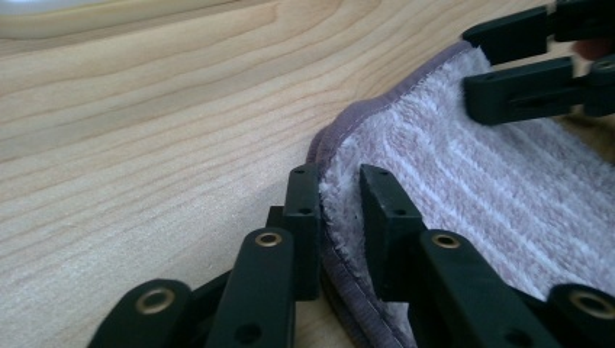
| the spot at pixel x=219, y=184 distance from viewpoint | 11.0cm. |
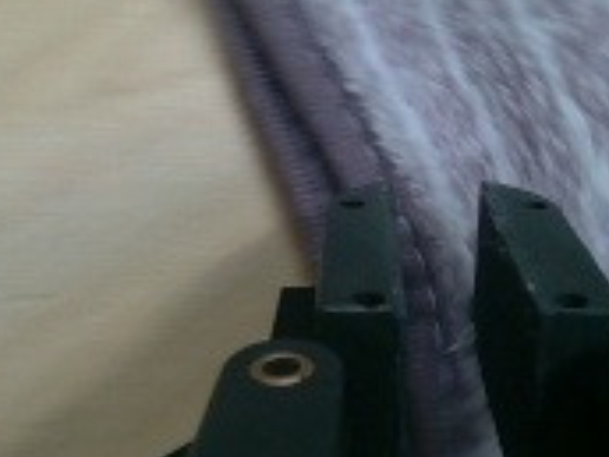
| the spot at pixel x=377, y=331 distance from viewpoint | 7.3cm. |
